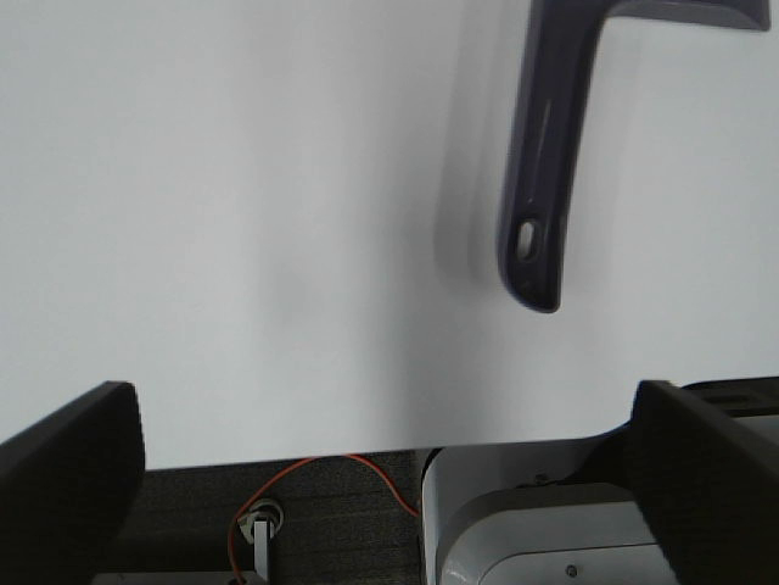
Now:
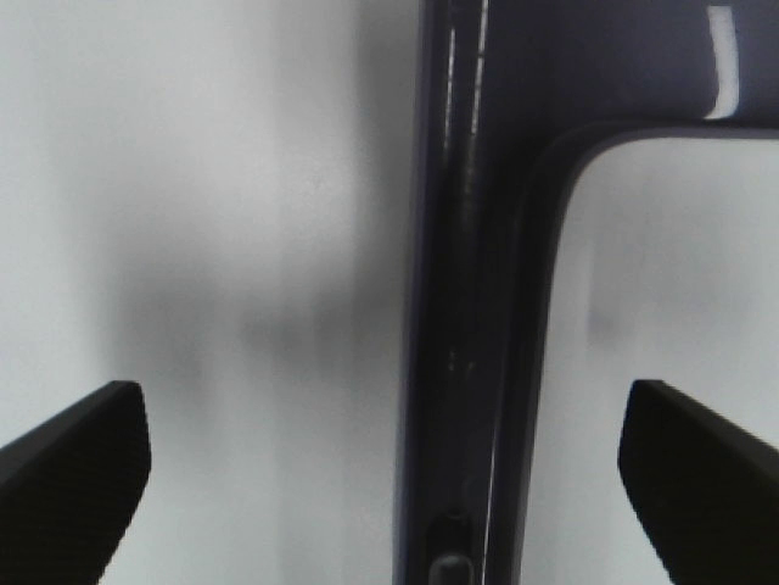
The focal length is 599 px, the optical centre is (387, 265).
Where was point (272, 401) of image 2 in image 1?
[413, 155]
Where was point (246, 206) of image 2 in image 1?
[410, 40]
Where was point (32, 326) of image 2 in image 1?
[284, 101]
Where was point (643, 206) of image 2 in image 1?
[621, 47]
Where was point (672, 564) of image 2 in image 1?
on the gripper
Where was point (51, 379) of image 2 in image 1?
[290, 134]
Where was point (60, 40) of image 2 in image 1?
out of view
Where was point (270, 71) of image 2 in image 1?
out of view
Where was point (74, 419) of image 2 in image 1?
on the gripper
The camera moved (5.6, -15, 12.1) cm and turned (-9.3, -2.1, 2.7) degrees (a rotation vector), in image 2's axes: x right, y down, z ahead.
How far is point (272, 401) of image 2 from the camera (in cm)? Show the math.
Match in image 1: (413, 155)
Lens distortion: small
With the camera's turn undone = (413, 155) rotated by (9.3, 2.1, -2.7) degrees = (429, 48)
Parallax in y = 48 - 401 = -353 px
Pixels from centre = 48 - 265 = -217 px
Depth = (focal length × move down - pixels from centre × move ahead) / parallax = (599 × (-15) - (-217) × 12.1) / (-353) = (-8985 - (-2625.7)) / (-353) = -6359.3 / (-353) = 18.0 cm
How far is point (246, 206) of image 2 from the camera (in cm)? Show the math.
Match in image 1: (410, 40)
Lens distortion: small
With the camera's turn undone = (410, 40) rotated by (9.3, 2.1, -2.7) degrees = (421, -81)
Parallax in y = -81 - 206 = -287 px
Pixels from centre = -81 - 265 = -346 px
Depth = (focal length × move down - pixels from centre × move ahead) / parallax = (599 × (-15) - (-346) × 12.1) / (-287) = (-8985 - (-4186.6)) / (-287) = -4798.4 / (-287) = 16.7 cm
